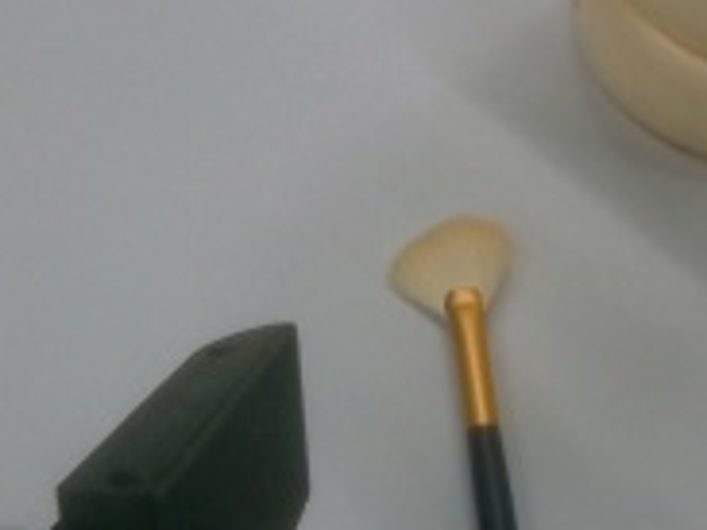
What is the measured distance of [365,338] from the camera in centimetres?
20.3

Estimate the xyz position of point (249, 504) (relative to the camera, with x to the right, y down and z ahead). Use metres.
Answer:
(-0.010, 0.024, 0.085)

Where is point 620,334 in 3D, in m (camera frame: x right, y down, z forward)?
(0.065, 0.017, 0.197)

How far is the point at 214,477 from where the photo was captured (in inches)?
3.06

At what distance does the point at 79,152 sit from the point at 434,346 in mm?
109

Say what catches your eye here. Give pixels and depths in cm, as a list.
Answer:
- fan brush (477, 435): 18.2 cm

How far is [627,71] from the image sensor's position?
216 mm

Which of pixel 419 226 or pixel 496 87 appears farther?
pixel 496 87

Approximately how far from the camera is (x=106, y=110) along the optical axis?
0.810ft

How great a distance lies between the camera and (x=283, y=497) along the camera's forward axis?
0.308 feet

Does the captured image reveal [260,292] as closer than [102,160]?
Yes

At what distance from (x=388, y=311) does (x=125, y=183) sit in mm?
78

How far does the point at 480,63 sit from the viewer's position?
247mm

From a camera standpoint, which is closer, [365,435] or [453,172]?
[365,435]

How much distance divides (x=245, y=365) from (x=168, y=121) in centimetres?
16.5

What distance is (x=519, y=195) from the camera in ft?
0.725

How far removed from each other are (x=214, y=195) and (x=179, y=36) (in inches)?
2.31

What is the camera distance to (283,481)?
9.4 cm
